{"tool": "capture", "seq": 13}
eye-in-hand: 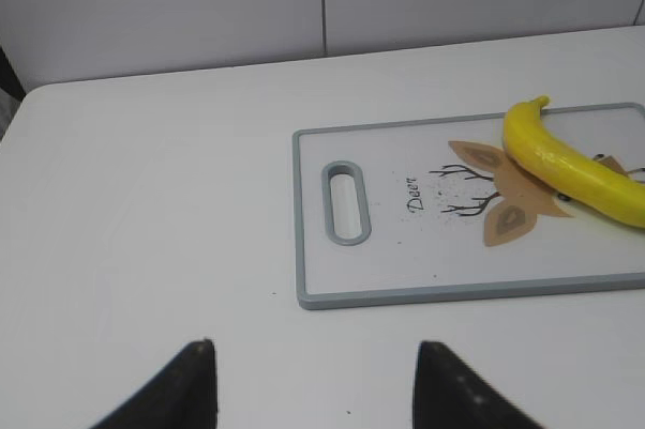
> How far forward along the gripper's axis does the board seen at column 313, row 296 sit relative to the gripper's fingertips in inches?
11.1 inches
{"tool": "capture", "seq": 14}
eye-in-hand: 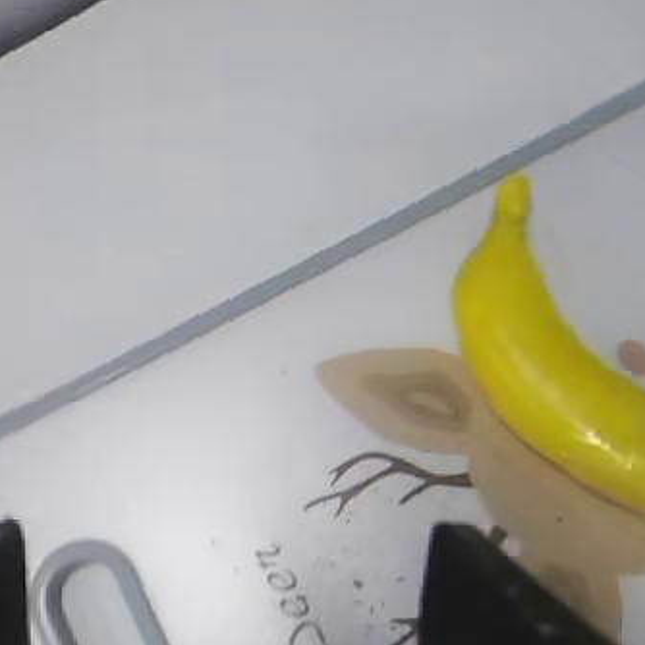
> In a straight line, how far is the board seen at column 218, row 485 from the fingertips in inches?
8.9 inches
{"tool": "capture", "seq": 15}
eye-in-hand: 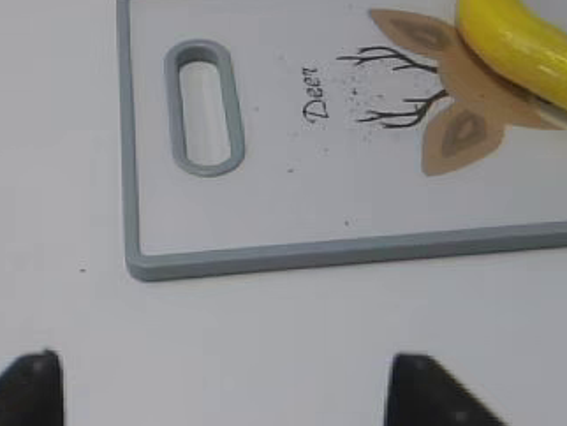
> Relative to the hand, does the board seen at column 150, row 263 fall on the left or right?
left
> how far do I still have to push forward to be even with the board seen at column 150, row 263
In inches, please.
11.1 inches
